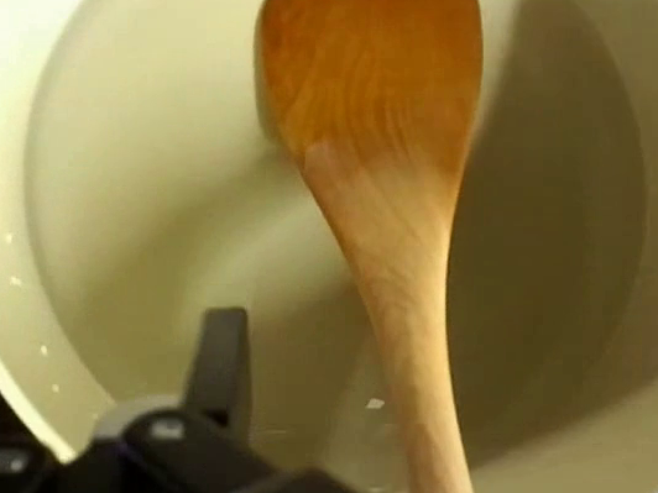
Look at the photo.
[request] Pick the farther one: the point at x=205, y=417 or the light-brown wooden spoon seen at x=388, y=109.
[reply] light-brown wooden spoon seen at x=388, y=109
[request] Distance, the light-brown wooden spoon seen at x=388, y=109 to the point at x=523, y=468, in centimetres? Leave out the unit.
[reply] 12.6
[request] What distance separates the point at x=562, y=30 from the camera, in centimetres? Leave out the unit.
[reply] 33.1
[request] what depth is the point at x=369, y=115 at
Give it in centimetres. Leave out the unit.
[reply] 30.6
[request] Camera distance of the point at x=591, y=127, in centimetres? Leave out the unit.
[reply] 33.8
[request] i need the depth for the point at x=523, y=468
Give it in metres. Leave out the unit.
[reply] 0.288
